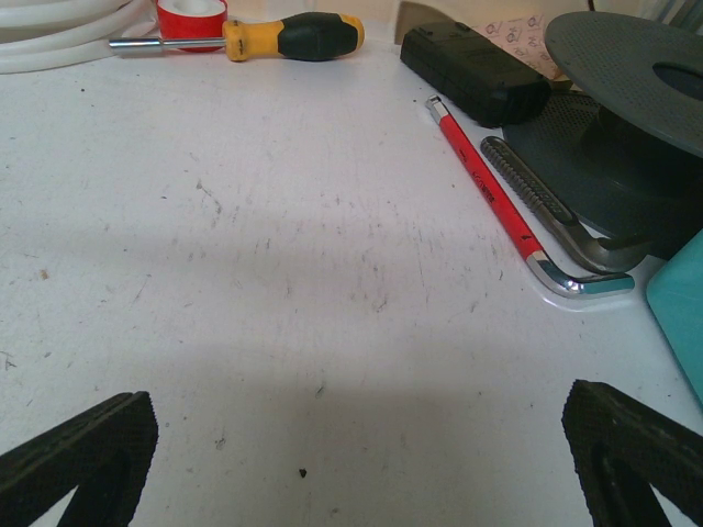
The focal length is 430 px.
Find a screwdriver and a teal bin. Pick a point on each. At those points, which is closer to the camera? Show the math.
Screwdriver: at (305, 35), depth ~ 31.8 cm
Teal bin: at (674, 290), depth ~ 21.0 cm
Compare the depths: 21.0 < 31.8
Closer to the camera: teal bin
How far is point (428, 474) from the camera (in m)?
0.156
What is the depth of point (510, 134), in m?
0.304
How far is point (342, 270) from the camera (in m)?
0.210
